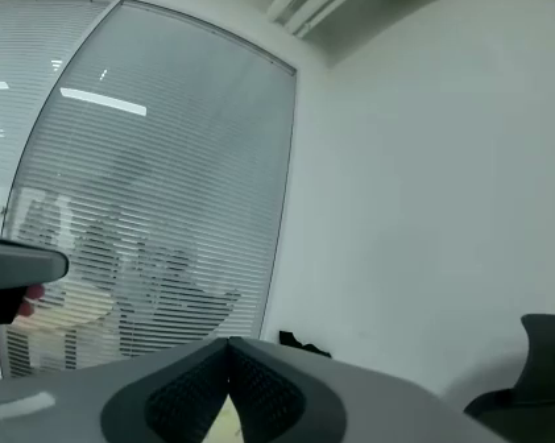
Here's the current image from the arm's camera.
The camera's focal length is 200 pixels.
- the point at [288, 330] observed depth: 90.2 cm
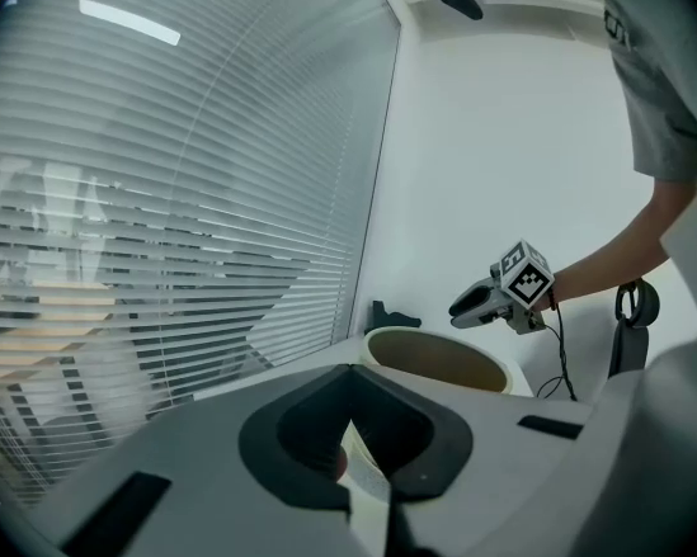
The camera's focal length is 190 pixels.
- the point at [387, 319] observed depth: 84.1 cm
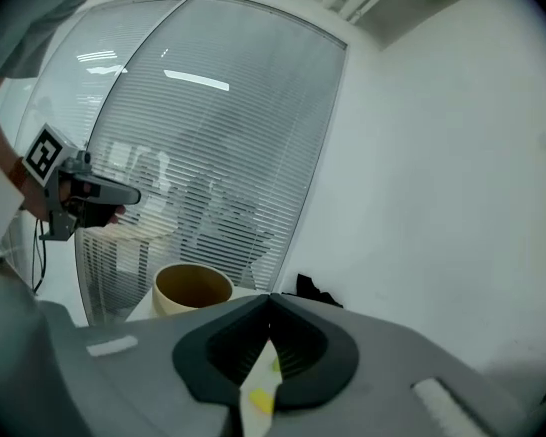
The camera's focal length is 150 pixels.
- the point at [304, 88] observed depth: 64.9 cm
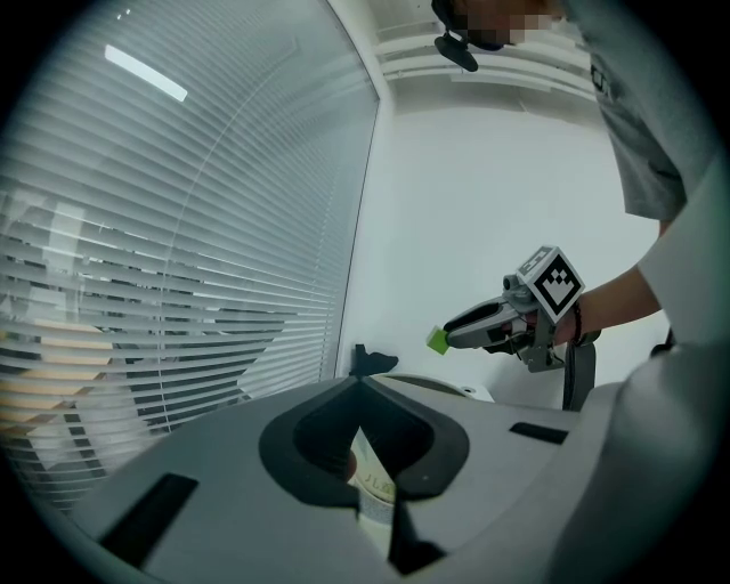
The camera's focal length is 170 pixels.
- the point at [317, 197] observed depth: 50.3 cm
